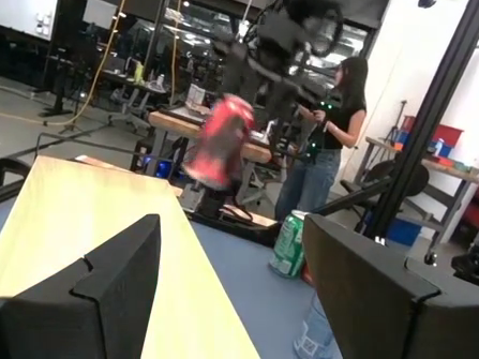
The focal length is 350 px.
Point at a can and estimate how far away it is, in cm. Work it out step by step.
Pixel: (286, 262)
Opposite edges: (282, 274), (302, 212)
Size in the image = √((302 − 282)² + (274 − 212)²) = 65 px
Real size ≈ 13.1 cm
Depth = focal length × real size ÷ size in the image = 350 × 13.1 ÷ 65 = 70.5 cm
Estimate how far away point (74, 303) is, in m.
0.056
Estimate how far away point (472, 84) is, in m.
4.256
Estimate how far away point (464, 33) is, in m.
0.615
